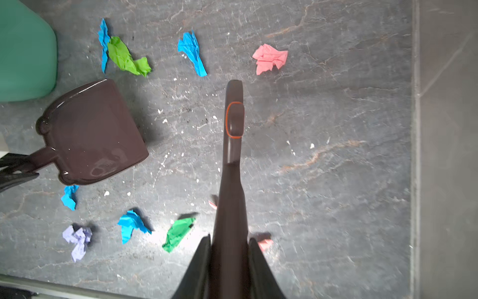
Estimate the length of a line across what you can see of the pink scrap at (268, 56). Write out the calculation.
Real size ≈ 6.5 cm
Endpoints: (257, 60), (288, 51)
Apparent size = √((288 - 257)² + (60 - 51)²) = 32 px
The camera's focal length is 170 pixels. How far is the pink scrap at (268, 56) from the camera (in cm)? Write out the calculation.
Depth = focal length × real size / apparent size = 170 × 6.5 / 32 = 34.5 cm
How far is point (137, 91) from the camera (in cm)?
38.0
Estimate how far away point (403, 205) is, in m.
0.312
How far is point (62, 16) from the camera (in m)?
0.412
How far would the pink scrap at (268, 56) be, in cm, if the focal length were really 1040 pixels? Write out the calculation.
Depth = focal length × real size / apparent size = 1040 × 6.5 / 32 = 211.2 cm
